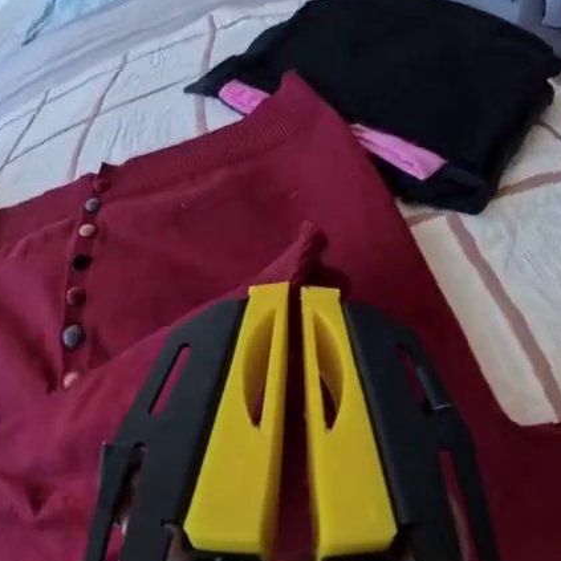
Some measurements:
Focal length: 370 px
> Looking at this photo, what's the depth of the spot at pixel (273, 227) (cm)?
30.2 centimetres
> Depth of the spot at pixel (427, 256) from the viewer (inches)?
10.6 inches
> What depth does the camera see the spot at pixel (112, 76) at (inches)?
23.8 inches
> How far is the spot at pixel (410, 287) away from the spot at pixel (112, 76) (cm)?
66.6 centimetres
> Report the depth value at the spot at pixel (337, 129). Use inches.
12.4 inches
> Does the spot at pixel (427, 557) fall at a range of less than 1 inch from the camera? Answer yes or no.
No
